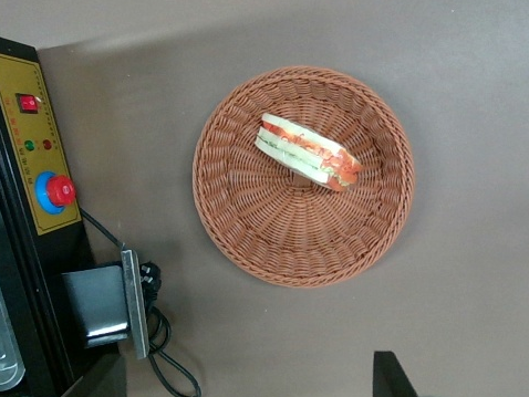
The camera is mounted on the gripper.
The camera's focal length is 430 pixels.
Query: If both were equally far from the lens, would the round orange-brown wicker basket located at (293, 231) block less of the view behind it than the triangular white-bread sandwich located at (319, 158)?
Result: no
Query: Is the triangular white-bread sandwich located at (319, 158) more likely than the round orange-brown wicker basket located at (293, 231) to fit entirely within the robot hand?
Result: yes
